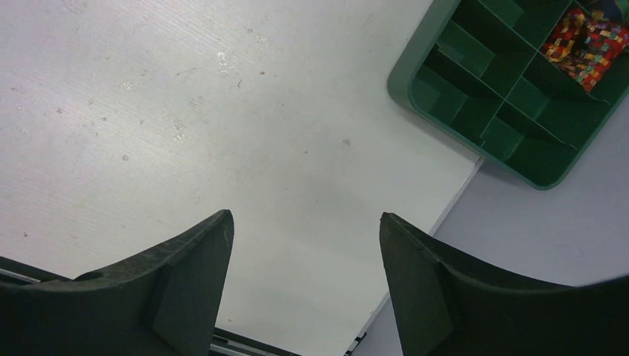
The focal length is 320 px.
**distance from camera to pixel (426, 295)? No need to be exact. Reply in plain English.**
Seen from the camera, pixel (426, 295) lies at a depth of 0.09m.

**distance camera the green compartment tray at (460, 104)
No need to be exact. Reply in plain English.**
Seen from the camera, the green compartment tray at (460, 104) lies at a depth of 0.42m.

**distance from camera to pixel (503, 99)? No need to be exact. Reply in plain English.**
The range from the camera to pixel (503, 99) is 0.35m.

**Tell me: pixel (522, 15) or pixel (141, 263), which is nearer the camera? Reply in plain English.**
Of pixel (522, 15) and pixel (141, 263), the one in front from the camera's view is pixel (141, 263).

